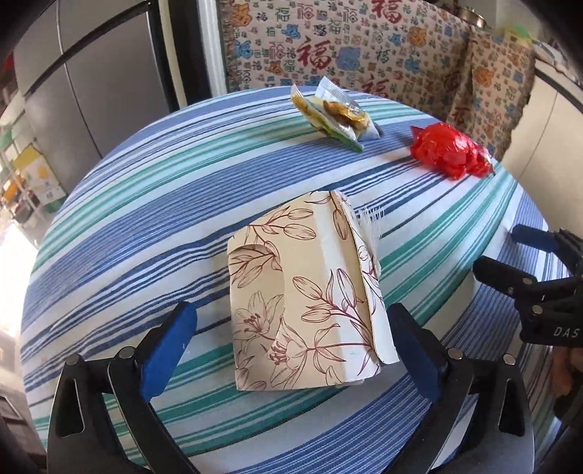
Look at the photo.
1. Estimate the camera's range to the striped tablecloth at 146,204. Use centimetres. Use a full sentence.
Along the camera's viewing axis, the striped tablecloth at 146,204 is 16.2 cm out.
2. What's farther from the viewpoint: point 411,175 or point 312,330? Use a full sentence.
As for point 411,175 and point 312,330, the farther away is point 411,175.
3. Please tell me the depth of point 255,407 as seen from the camera. Use centimetres. Use a full sentence.
From the look of it, point 255,407 is 8.5 cm from the camera.
4. Say which is more distant from the camera: point 218,85 or point 160,236. Use a full sentence.
Looking at point 218,85 and point 160,236, the one further back is point 218,85.
5. Tell me the distance from the camera to point 396,311. Use centimetres. Use a full sentence.
Point 396,311 appears at a camera distance of 9.0 cm.
6. Please compute the straight-line distance between the striped tablecloth at 146,204 and point 396,311. Use centimetres. Use a full sentence.
The distance of the striped tablecloth at 146,204 from point 396,311 is about 19.6 cm.
7. What's the distance from my viewpoint to point 472,310? Use centimetres. Use a full sentence.
Seen from the camera, point 472,310 lies at a depth of 10.7 cm.
8. what's the real distance point 411,175 to point 218,85
Use centimetres. Use a full sentence.
The real-world distance between point 411,175 and point 218,85 is approximately 69.4 cm.
